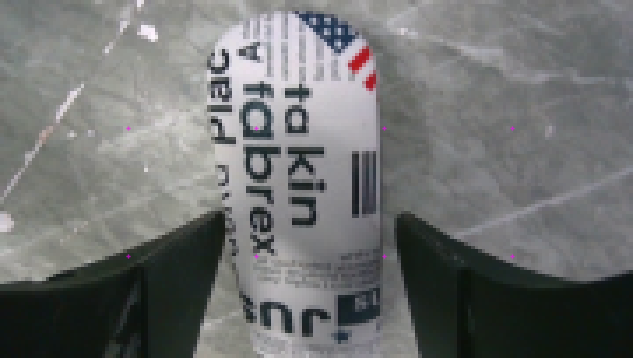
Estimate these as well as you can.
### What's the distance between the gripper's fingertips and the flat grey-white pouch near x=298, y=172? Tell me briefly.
About 43 mm from the flat grey-white pouch near x=298, y=172.

